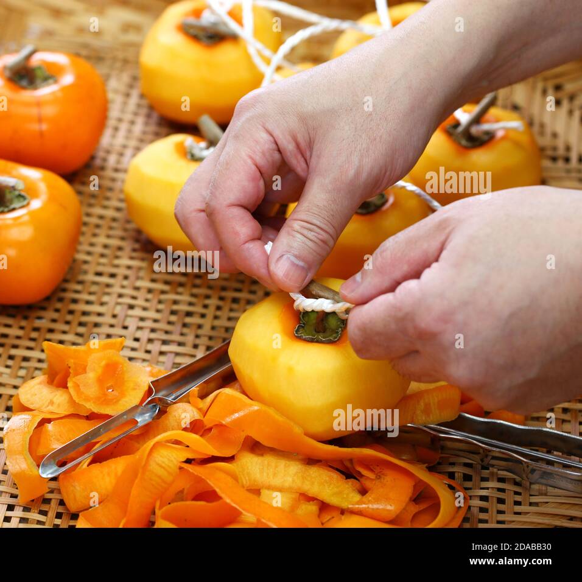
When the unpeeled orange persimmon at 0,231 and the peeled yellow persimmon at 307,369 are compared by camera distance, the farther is the unpeeled orange persimmon.
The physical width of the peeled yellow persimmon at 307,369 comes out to seven centimetres.
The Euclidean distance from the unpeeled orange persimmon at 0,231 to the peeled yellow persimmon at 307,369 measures seventeen centimetres.
